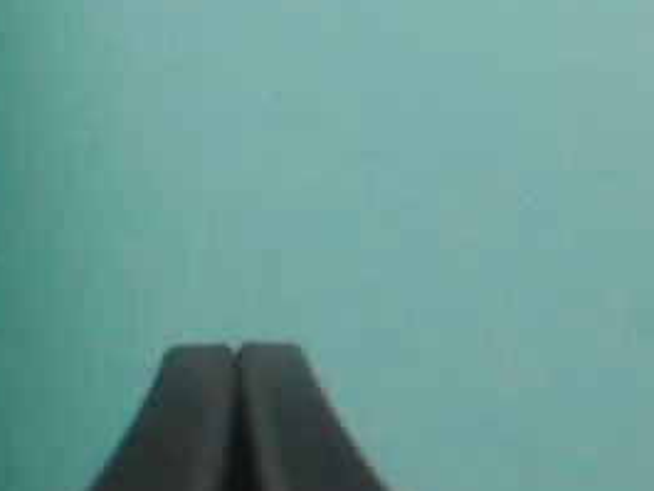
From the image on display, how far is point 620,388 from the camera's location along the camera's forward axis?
0.45 metres

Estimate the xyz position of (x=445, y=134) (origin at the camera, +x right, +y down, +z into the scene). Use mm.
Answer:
(47, -45, 492)

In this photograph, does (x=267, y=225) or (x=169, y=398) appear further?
(x=267, y=225)

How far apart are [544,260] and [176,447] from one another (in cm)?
38.6

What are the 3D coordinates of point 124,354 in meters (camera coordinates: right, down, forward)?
(-0.071, 0.038, 0.429)

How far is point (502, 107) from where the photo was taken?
50.2cm

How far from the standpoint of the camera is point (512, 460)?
0.43 m

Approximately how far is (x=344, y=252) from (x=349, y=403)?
5.8 centimetres

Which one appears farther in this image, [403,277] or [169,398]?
[403,277]

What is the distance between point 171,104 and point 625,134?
18.4cm

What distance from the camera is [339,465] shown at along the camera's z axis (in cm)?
9.5

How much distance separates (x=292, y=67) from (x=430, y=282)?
0.352 feet

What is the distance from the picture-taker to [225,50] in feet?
1.63

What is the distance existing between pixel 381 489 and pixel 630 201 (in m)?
0.42

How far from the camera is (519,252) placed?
0.47 meters

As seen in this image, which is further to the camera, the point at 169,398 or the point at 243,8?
the point at 243,8

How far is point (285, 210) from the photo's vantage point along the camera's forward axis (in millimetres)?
464

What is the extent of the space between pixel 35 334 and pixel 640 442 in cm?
21.2

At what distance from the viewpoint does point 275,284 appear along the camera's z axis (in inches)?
17.69

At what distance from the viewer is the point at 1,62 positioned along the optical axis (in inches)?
18.81

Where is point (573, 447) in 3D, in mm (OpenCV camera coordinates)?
(83, 68, 437)
